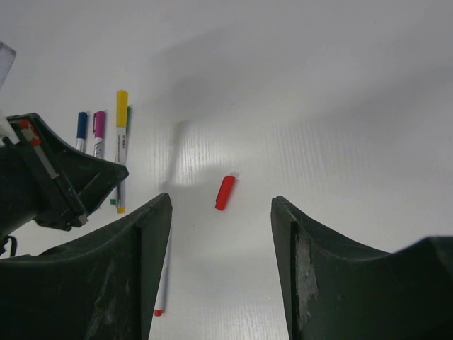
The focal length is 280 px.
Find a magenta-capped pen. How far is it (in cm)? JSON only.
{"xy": [100, 116], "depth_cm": 41.0}
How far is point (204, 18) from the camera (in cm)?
39.1
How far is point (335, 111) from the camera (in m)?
0.308
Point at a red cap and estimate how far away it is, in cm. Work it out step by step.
Pixel: (227, 185)
Edge pixels: (219, 209), (230, 175)
Span in pixels = sqrt((230 - 219)**2 + (209 - 175)**2) = 36 px
Real span ~ 4.1 cm
Depth = focal length * real span / span in pixels = 280 * 4.1 / 36 = 31.9 cm
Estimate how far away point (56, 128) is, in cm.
44.5
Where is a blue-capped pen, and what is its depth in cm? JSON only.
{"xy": [82, 120], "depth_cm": 42.1}
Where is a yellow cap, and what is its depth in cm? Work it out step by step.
Pixel: (122, 95)
Edge pixels: (122, 90), (122, 126)
Span in pixels = 126 - 90 = 36 px
Real span ~ 5.1 cm
Depth = focal length * real span / span in pixels = 280 * 5.1 / 36 = 39.7 cm
